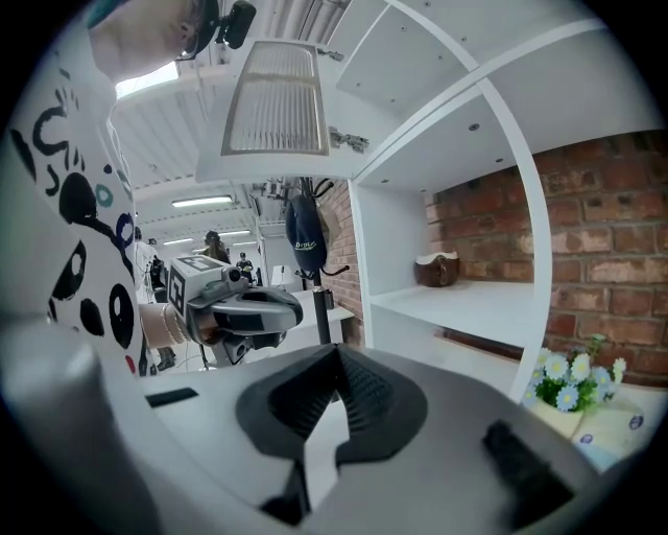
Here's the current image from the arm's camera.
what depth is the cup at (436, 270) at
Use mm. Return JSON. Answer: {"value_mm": 287}
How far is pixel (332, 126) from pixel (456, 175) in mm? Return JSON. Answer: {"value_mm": 289}
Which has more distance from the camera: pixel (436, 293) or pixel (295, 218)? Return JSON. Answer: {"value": "pixel (295, 218)"}
